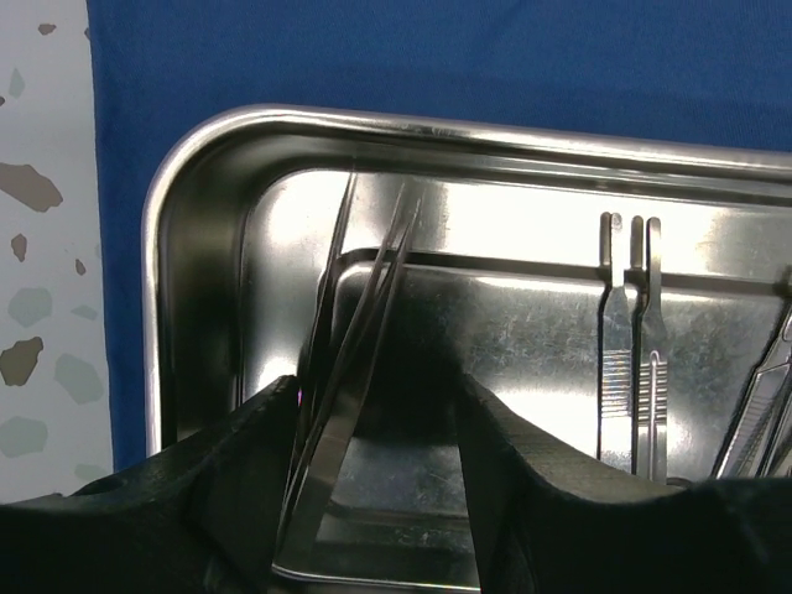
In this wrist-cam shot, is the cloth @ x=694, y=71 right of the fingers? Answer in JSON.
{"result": true}
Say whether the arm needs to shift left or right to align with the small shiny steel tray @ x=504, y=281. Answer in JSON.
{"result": "right"}
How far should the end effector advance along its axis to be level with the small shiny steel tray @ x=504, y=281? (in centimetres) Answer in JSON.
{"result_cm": 2.6}
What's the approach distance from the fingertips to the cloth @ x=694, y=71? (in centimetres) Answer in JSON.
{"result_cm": 6.0}
